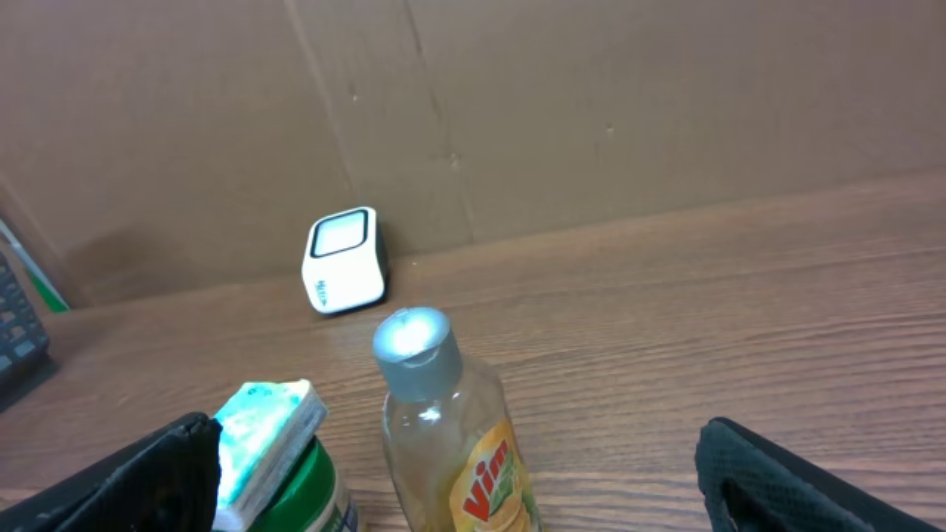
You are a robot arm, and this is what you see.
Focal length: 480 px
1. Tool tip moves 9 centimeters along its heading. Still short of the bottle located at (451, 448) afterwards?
No.
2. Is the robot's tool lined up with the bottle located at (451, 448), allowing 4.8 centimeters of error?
No.
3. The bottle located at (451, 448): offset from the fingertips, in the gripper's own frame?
0.7 centimeters to the left, 7.1 centimeters down, 6.7 centimeters forward.
